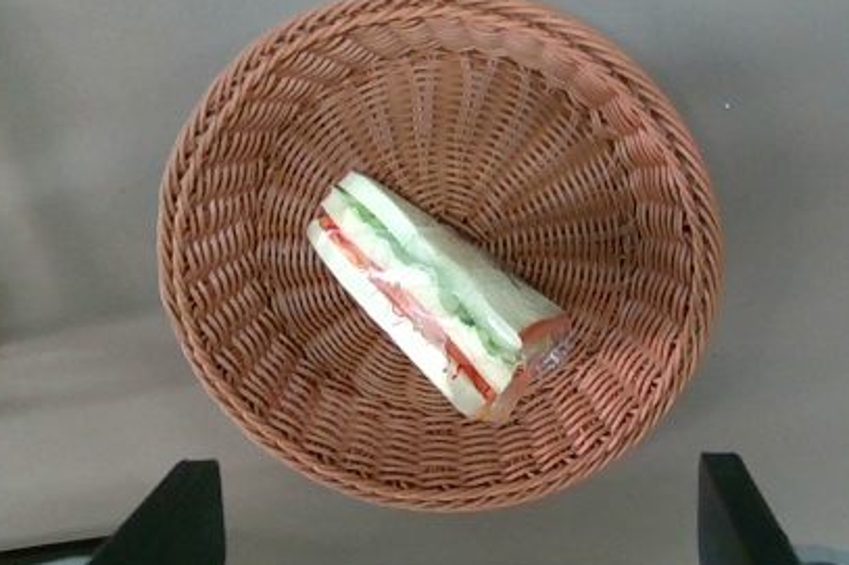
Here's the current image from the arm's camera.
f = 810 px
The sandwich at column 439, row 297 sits 22.5 centimeters from the gripper's fingertips.
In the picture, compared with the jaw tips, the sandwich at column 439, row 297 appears higher.
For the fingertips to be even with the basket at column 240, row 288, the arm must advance 30.0 centimeters.
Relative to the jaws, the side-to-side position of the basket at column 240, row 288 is 14.5 centimeters left.
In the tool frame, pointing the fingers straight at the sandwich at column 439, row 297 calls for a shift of 2.3 centimeters left and 4.4 centimeters down.
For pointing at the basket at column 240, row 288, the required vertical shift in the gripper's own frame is down.
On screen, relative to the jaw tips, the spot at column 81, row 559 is lower.
